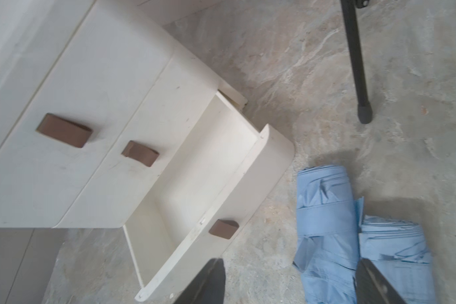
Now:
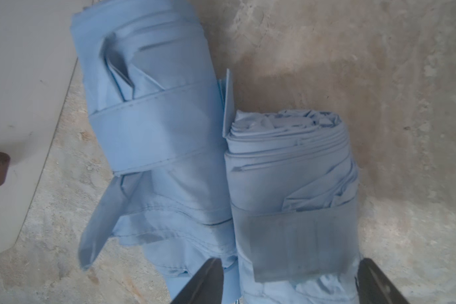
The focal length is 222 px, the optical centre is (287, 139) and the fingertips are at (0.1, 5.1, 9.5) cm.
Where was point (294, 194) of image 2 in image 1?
[399, 253]
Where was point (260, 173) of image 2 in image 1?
[382, 240]
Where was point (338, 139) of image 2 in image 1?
[418, 230]
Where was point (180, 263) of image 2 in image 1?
[325, 298]
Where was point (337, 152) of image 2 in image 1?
[418, 236]
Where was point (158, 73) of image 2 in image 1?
[338, 195]
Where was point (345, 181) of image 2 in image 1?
[424, 252]
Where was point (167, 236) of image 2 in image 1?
[322, 276]
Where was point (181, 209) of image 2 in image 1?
[334, 260]
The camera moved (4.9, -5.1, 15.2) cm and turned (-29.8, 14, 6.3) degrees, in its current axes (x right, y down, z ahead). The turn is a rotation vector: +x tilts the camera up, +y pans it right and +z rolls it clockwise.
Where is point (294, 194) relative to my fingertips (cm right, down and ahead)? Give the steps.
Match in image 1: (399, 253)
Lens distortion: small, but non-square pixels can throw off triangulation
Depth by eye ≈ 9.5 cm
Right of the camera ≈ 0.3 cm
Down from the camera ≈ 2.2 cm
Offset = (right, down, depth) - fingertips = (0.3, 2.2, 9.5) - (0.1, 5.1, 9.5) = (0.2, -2.9, 0.0) cm
Is that point where the fingertips would close? no
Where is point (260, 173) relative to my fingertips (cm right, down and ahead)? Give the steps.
Match in image 1: (382, 240)
Lens distortion: small, but non-square pixels can throw off triangulation
Depth by eye ≈ 9.6 cm
Right of the camera = (x - centre x) · depth / focal length = (260 - 287) · 9.6 / 222 = -1.2 cm
Down from the camera = (y - centre y) · depth / focal length = (173 - 139) · 9.6 / 222 = 1.5 cm
Offset = (right, down, depth) - fingertips = (-1.2, 1.5, 9.6) - (0.1, 5.1, 9.5) = (-1.3, -3.6, 0.1) cm
Is that point where the fingertips would close? no
